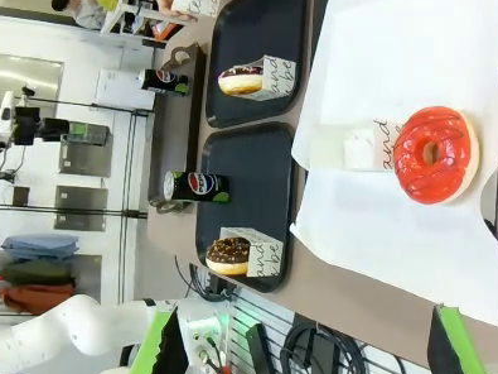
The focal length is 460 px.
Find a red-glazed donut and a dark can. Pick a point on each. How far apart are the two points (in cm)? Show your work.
Red-glazed donut: at (436, 149), depth ≈ 41.7 cm
Dark can: at (182, 185), depth ≈ 77.8 cm
Offset across the image ≈ 33.0 cm
Depth offset = 77.8 - 41.7 = 36.1 cm
Distance = √(offset across the image² + depth offset²) = √(33.0² + 36.1²) = 48.9 cm
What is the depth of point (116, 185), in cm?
351.4
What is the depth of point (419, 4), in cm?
46.2
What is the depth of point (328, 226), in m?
0.551
